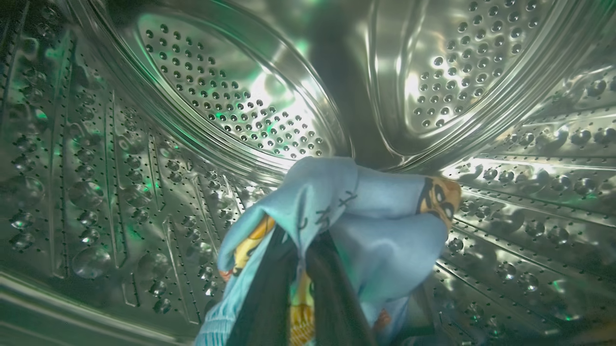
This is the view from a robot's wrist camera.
* **the spot at pixel (x=73, y=211) camera depth (centimeters):** 17
* **the spot at pixel (x=44, y=115)–the spot at pixel (x=73, y=211) distance (centimeters):** 8
* **the spot at pixel (x=44, y=115) depth (from camera) (centimeters):** 18
